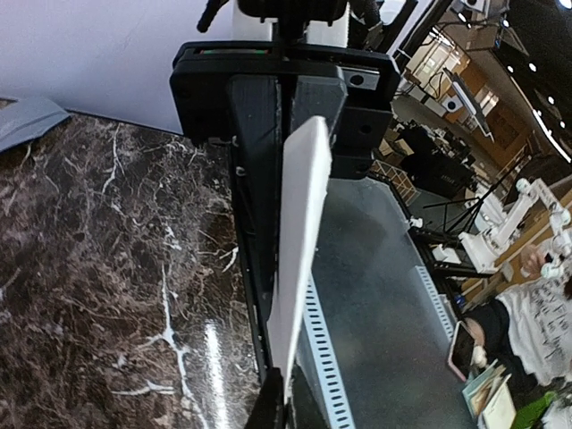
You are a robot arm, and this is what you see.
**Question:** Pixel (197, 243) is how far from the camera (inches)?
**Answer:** approximately 17.6 in

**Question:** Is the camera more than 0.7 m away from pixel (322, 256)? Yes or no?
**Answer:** no

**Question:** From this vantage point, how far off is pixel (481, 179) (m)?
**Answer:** approximately 3.675 m

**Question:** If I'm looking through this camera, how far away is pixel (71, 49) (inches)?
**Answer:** approximately 17.9 in

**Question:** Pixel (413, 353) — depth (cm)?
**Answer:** approximately 49.3 cm

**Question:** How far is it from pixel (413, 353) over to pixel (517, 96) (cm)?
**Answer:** approximately 549.4 cm

